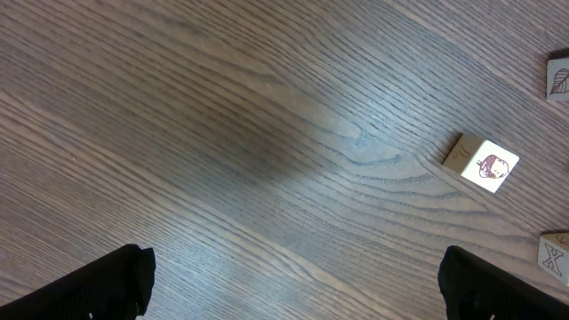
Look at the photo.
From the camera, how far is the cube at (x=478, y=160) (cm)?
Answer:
It's about 20.6 centimeters away.
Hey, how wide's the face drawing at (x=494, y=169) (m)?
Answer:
I'd say 0.020 meters.
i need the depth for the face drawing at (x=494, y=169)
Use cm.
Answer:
The camera is 20.6 centimeters from the face drawing at (x=494, y=169).
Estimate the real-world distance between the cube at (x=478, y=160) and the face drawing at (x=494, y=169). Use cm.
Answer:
About 1.4 centimeters, straight-line.
